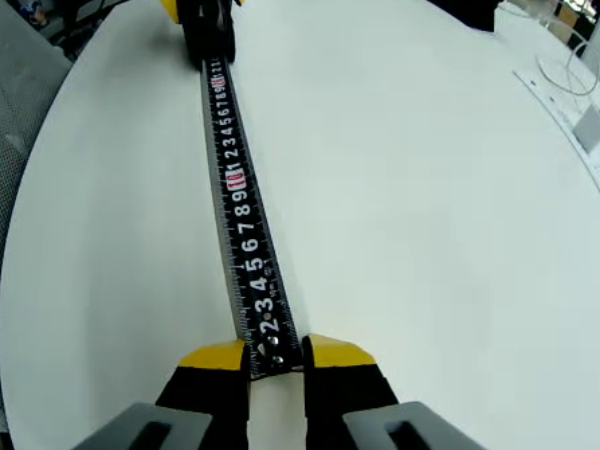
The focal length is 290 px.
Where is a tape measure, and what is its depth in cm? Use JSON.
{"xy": [255, 286], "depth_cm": 13.0}
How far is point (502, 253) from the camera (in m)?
0.133
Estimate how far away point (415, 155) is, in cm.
17.2
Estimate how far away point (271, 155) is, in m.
0.178
